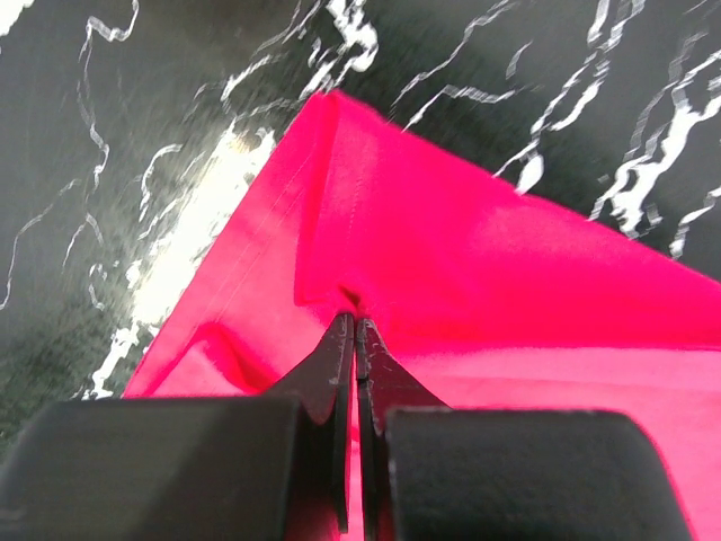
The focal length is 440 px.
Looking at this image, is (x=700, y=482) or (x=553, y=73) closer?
(x=553, y=73)

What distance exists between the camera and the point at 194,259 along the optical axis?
0.716ft

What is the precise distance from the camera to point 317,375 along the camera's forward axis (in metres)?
0.09

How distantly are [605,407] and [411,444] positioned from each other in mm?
264

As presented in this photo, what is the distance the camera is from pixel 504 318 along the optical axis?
22.2cm

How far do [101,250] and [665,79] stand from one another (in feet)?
0.94

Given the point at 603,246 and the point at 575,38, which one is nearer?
the point at 575,38

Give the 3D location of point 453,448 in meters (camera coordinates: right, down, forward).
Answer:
(0.007, 0.013, 0.032)

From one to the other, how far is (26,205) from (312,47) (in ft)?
0.51

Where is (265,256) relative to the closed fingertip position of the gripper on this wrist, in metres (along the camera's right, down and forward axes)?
(-0.046, -0.028, 0.069)

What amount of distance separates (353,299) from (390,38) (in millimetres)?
120

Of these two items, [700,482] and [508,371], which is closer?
[508,371]

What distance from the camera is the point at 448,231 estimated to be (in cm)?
20.6

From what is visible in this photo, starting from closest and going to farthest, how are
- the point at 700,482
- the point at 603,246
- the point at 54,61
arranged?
1. the point at 54,61
2. the point at 603,246
3. the point at 700,482

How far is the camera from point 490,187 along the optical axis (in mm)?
212

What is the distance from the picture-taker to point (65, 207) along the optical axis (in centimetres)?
20.8

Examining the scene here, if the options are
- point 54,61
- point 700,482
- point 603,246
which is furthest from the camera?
point 700,482

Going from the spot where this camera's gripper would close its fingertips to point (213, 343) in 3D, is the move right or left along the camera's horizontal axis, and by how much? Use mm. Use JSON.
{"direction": "left", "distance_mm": 74}

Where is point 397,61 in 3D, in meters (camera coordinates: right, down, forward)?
(0.016, -0.097, 0.200)

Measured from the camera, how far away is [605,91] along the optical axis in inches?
8.20

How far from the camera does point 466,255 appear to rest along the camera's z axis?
0.21 meters

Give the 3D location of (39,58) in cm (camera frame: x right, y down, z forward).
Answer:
(-14.2, -9.5, 19.1)

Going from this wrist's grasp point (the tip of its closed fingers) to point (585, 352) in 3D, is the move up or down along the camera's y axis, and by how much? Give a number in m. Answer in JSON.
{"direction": "down", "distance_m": 0.022}

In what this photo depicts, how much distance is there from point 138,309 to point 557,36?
0.796ft

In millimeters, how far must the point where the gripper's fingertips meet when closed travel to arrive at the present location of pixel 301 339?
85

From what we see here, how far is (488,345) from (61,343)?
22.1 cm

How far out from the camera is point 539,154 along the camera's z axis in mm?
214
